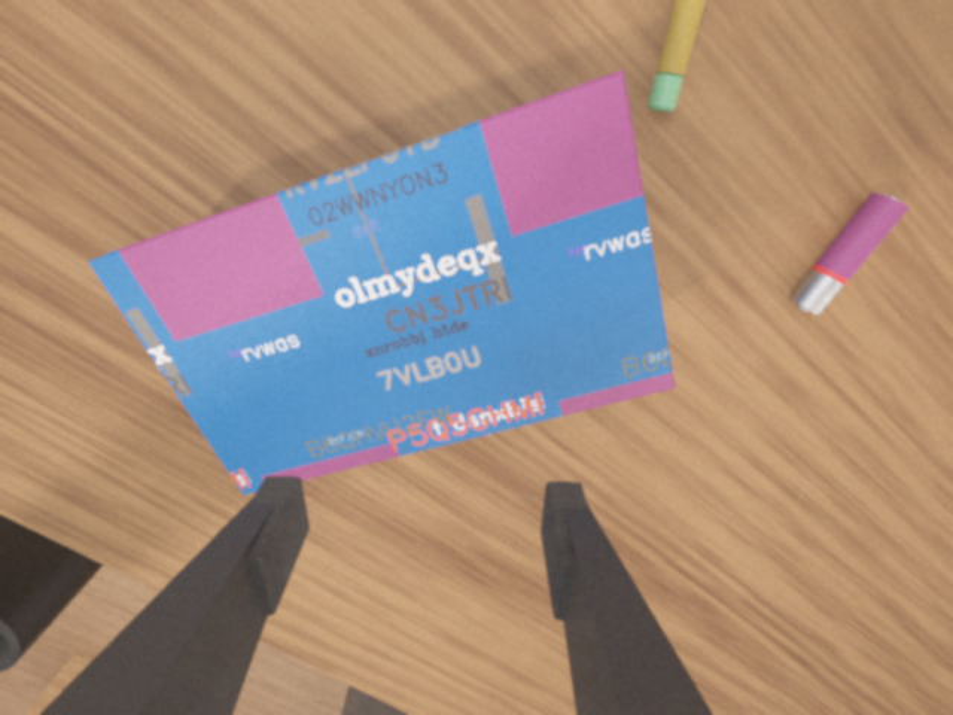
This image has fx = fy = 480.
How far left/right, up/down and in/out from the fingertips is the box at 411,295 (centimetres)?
0.9 cm left, 2.8 cm up, 6.4 cm forward
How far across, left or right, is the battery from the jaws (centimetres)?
16.4 cm right
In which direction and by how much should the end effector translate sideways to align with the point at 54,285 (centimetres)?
18.8 cm left
